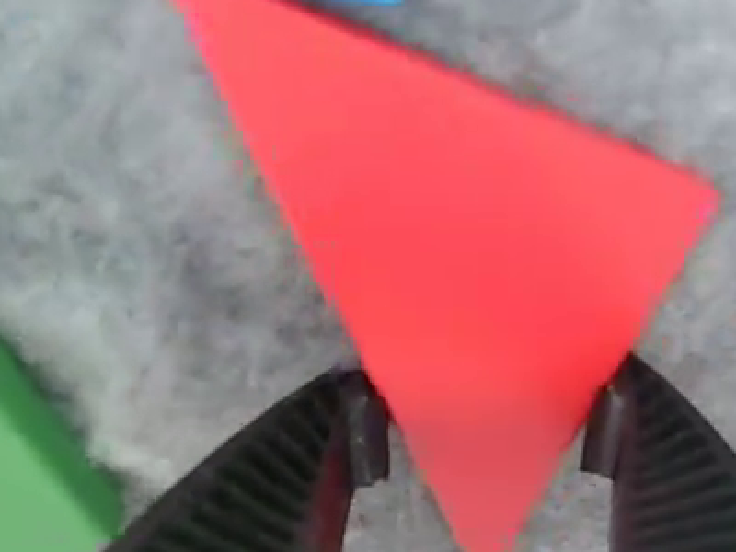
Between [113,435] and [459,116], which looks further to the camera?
[113,435]

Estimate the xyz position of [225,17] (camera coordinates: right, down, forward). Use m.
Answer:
(-0.017, -0.031, 0.102)

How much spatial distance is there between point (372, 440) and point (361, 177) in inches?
1.54

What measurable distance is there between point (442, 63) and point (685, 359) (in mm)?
64

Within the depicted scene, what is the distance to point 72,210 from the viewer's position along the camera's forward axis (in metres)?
0.12

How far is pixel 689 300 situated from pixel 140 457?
0.304 ft

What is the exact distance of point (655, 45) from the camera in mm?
109

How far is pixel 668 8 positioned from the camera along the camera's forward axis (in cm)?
10.7

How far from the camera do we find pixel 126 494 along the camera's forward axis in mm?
147

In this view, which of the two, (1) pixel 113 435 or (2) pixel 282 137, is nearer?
(2) pixel 282 137

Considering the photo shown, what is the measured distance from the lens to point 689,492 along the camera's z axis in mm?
98

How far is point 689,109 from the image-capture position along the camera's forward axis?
11.4 cm

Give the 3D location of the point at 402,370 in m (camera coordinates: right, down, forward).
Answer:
(0.005, 0.014, 0.128)

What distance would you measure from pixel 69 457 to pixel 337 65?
0.254ft

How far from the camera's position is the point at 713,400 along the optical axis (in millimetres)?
138

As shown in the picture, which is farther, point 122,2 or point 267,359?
point 267,359

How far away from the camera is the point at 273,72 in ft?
0.35
